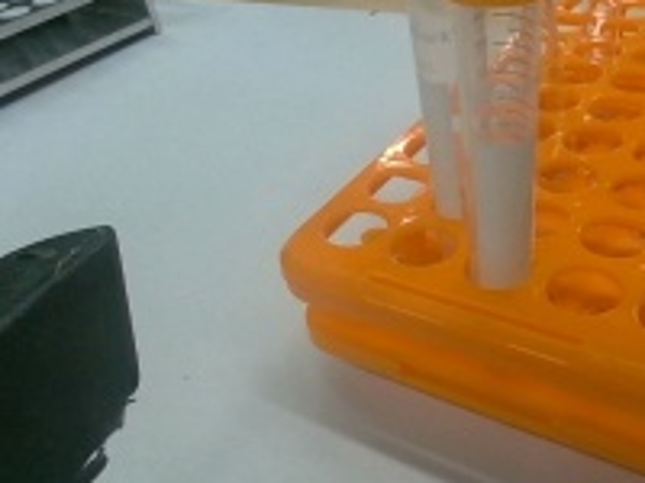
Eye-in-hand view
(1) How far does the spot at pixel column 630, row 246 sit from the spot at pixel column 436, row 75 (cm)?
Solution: My estimate is 6.6 centimetres.
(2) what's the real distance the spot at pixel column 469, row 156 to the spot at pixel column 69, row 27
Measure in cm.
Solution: Approximately 40.1 centimetres.
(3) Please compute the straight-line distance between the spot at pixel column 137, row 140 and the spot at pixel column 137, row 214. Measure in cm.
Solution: roughly 7.5 centimetres
